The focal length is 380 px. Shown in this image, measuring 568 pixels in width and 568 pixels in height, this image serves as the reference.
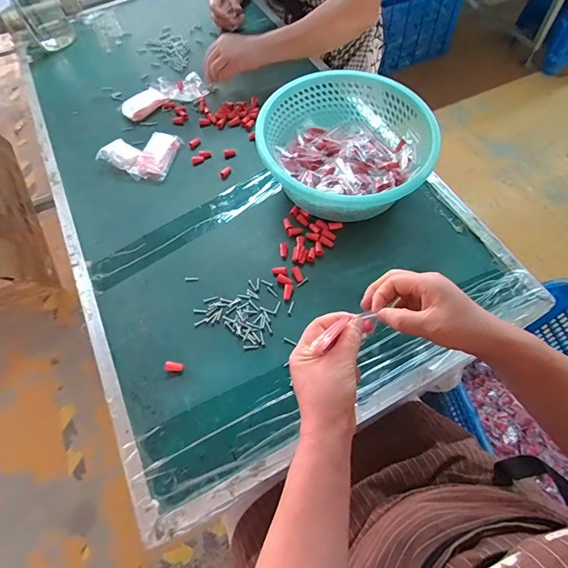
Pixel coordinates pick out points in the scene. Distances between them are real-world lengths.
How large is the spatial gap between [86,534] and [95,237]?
936mm

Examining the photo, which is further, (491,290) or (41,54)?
(41,54)

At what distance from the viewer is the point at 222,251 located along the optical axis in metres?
0.611

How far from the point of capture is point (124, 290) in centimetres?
59.0

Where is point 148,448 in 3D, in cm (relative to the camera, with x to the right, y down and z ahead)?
(-16.5, 20.1, 48.3)

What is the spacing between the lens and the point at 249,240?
2.019 ft

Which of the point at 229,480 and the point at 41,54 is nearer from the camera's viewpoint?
the point at 229,480

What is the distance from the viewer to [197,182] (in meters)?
0.687

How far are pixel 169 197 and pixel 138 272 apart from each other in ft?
0.493

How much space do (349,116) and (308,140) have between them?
98 mm

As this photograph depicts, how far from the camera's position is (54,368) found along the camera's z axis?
4.399 ft

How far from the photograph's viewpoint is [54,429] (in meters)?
1.247

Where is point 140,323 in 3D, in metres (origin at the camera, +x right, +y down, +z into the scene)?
(-0.206, 0.055, 0.559)

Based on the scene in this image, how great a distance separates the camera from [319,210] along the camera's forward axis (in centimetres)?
57.6

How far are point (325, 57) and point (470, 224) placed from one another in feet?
2.031

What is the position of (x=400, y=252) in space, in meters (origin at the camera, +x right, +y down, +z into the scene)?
(0.187, -0.050, 0.598)

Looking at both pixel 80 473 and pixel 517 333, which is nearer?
pixel 517 333

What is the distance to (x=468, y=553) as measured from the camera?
31.7 centimetres

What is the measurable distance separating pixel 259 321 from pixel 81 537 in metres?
1.010

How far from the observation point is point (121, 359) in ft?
1.767

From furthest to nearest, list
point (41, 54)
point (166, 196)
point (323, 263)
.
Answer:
point (41, 54), point (166, 196), point (323, 263)

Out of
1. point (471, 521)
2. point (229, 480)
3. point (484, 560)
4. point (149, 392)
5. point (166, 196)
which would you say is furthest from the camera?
point (166, 196)

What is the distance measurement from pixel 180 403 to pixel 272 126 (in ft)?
1.438
